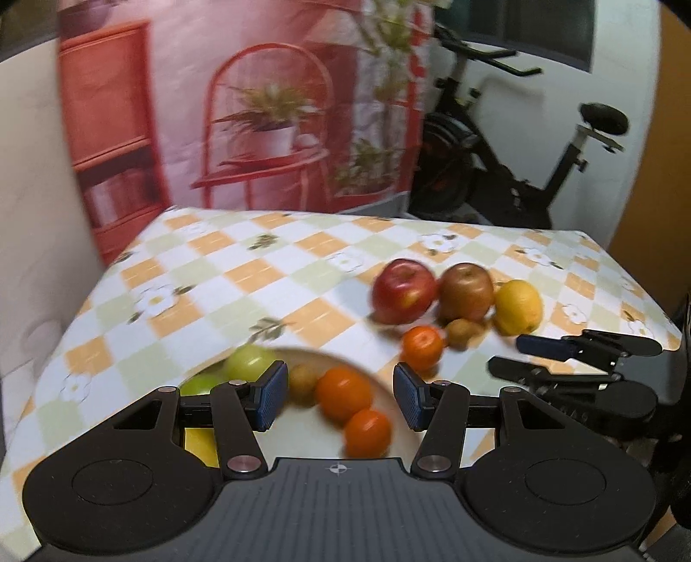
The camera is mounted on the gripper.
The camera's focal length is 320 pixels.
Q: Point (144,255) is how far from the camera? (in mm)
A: Around 403 millimeters.
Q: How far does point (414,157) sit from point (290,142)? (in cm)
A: Just about 64.9 centimeters.
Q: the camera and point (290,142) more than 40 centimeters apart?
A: Yes
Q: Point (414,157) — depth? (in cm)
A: Looks like 128.2 centimeters.
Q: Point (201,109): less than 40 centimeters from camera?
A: No
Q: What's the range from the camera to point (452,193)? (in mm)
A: Around 1343 millimeters.
